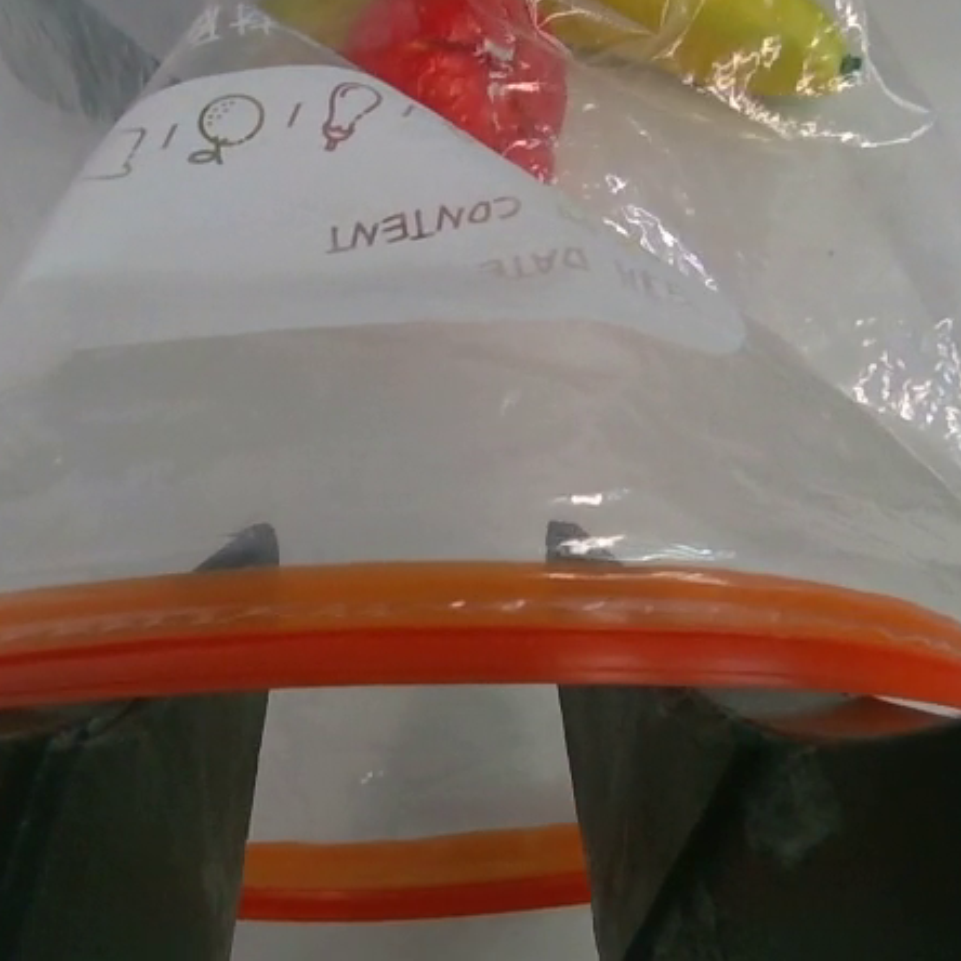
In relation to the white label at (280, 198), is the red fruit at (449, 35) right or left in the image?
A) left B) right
B)
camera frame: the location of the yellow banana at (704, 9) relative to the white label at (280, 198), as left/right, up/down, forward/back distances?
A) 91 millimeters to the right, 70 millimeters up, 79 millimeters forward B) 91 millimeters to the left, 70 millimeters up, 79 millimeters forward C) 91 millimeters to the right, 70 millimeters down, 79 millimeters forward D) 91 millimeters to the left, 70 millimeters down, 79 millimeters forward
A)
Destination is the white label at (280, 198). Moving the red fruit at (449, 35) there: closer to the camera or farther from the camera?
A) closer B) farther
A)
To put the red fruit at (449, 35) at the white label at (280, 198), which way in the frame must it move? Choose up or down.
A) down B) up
A)
